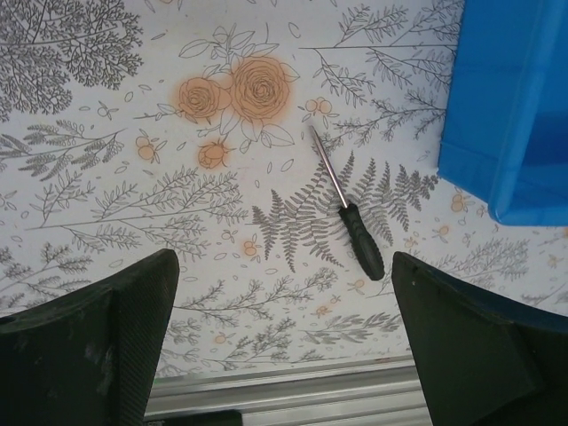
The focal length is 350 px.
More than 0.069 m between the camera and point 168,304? Yes.
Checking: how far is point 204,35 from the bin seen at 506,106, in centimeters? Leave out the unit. 18.8
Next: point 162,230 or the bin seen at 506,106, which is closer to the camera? bin seen at 506,106
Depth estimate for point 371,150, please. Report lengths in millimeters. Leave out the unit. 267
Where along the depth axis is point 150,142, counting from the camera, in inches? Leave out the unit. 9.4
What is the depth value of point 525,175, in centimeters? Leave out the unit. 26.6
